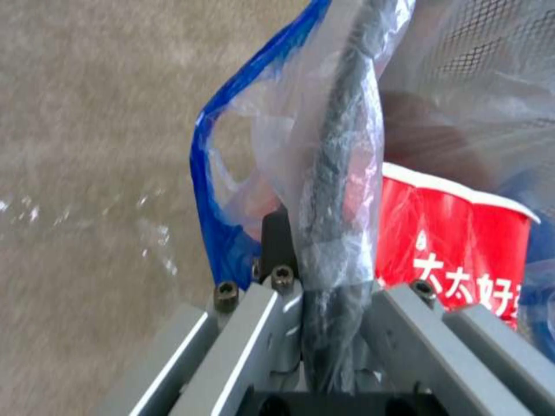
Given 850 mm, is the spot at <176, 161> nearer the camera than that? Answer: yes
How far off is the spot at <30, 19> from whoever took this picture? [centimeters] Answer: around 40 cm
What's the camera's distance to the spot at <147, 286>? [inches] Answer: around 15 in
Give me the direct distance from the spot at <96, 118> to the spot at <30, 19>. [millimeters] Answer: around 146 mm
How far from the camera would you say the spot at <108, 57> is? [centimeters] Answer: around 42 cm
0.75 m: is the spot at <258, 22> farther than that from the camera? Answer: no
